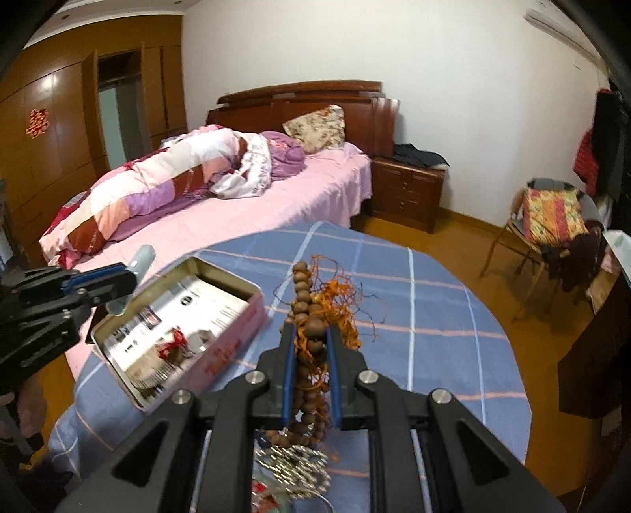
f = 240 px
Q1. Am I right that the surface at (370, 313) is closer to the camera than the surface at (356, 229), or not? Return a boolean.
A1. True

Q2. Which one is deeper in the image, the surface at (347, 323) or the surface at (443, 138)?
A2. The surface at (443, 138).

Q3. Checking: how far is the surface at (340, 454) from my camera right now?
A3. 0.6 feet.

